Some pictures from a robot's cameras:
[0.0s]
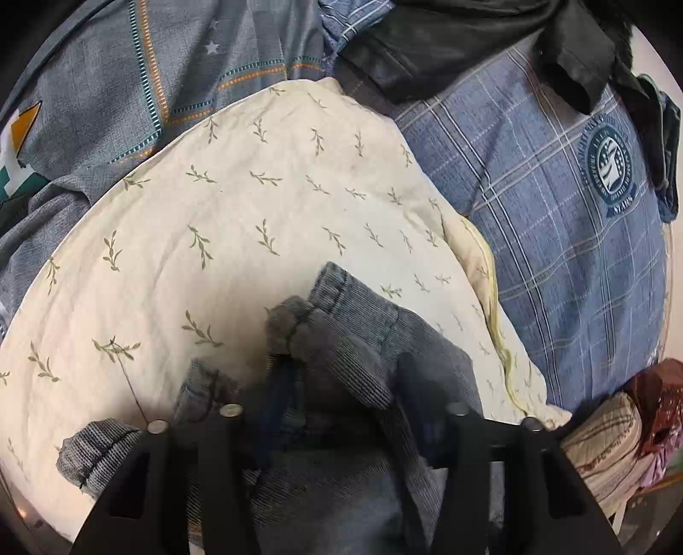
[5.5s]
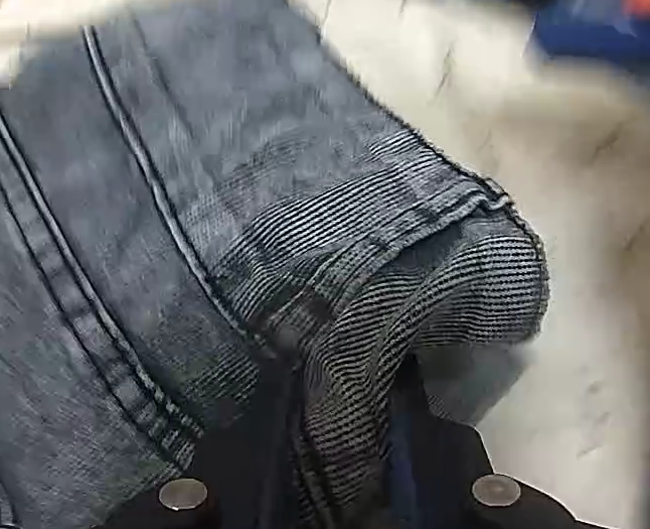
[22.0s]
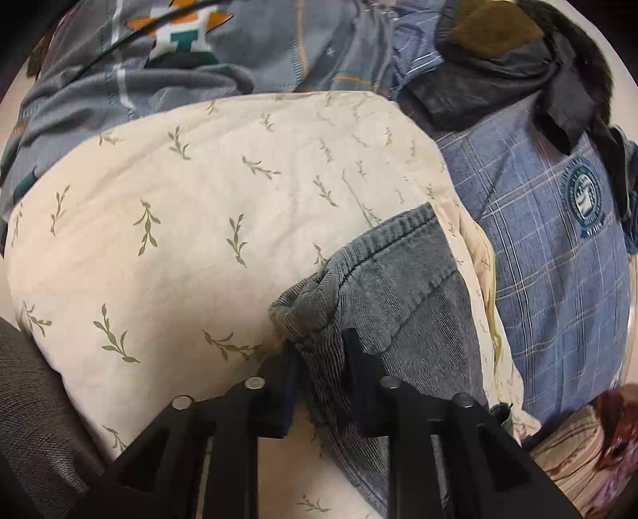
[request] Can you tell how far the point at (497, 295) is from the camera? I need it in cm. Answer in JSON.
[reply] {"result_cm": 36.6}
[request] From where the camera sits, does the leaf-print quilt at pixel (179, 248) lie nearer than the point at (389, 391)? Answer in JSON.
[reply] {"result": false}
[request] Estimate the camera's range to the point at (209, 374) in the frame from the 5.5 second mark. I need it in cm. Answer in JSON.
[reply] {"result_cm": 14.1}
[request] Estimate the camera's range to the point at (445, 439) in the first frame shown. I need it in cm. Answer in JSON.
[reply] {"result_cm": 6.5}
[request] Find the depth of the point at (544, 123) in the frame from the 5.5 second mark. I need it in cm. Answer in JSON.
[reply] {"result_cm": 24.0}
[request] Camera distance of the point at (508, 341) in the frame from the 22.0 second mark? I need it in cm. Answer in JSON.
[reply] {"result_cm": 37.8}
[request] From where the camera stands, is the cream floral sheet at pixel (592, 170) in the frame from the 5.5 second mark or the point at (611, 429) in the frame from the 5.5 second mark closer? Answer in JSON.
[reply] {"result": "point at (611, 429) in the frame from the 5.5 second mark"}
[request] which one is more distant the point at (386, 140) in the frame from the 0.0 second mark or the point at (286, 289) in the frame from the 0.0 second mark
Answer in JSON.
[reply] {"result": "point at (386, 140) in the frame from the 0.0 second mark"}
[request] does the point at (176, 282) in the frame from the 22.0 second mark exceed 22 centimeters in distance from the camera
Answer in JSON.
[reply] {"result": false}
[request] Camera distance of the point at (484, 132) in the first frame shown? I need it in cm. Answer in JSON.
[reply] {"result_cm": 23.7}
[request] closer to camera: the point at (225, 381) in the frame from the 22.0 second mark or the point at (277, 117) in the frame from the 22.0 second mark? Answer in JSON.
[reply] {"result": "point at (225, 381) in the frame from the 22.0 second mark"}
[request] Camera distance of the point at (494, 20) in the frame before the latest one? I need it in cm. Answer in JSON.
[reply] {"result_cm": 26.9}
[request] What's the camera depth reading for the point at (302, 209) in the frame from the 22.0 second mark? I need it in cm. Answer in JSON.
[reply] {"result_cm": 18.3}
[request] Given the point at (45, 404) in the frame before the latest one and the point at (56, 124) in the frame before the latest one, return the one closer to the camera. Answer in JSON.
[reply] {"result": "point at (45, 404) in the frame before the latest one"}
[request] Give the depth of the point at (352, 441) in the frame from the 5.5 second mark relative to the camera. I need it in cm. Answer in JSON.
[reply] {"result_cm": 11.6}
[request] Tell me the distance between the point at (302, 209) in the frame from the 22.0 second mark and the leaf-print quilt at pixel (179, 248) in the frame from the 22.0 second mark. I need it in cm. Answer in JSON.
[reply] {"result_cm": 9.6}
